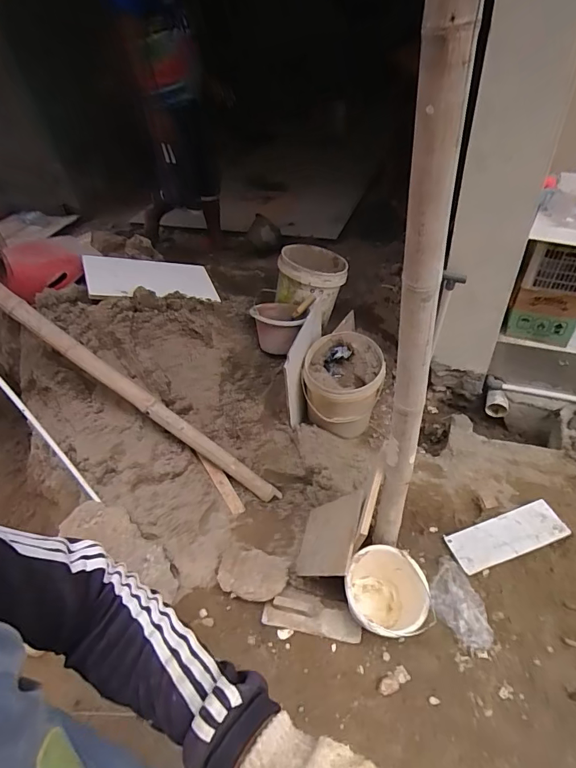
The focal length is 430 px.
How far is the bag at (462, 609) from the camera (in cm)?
144.3
